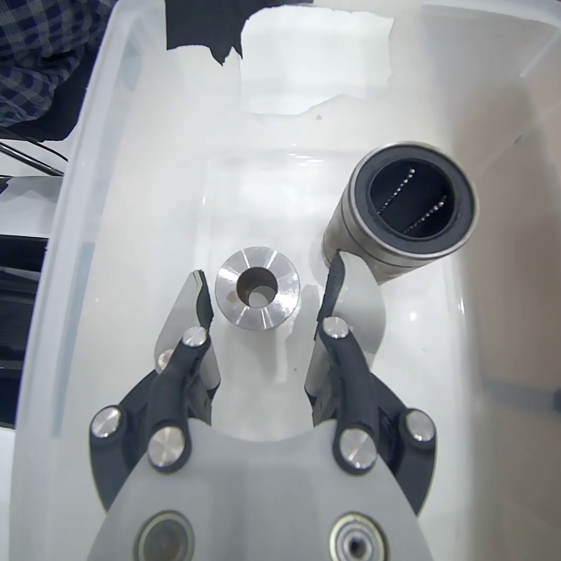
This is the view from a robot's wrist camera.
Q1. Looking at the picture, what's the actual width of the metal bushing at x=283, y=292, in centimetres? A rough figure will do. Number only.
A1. 4

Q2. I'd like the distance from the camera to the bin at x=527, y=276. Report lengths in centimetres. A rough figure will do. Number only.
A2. 11

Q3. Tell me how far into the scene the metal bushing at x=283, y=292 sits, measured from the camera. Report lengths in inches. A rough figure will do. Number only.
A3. 4

